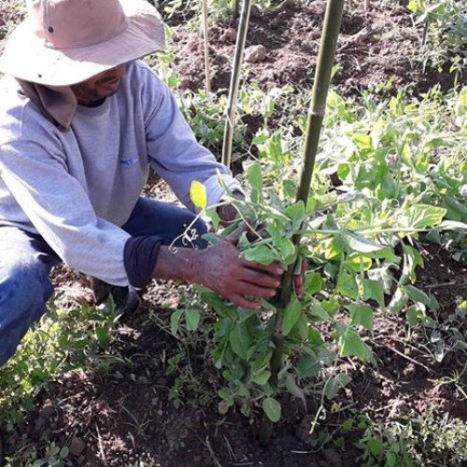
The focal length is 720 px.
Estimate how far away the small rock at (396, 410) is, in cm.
180.4
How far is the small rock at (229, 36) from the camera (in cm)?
315.6
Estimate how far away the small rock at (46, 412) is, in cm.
186.2
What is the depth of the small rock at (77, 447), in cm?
179.5
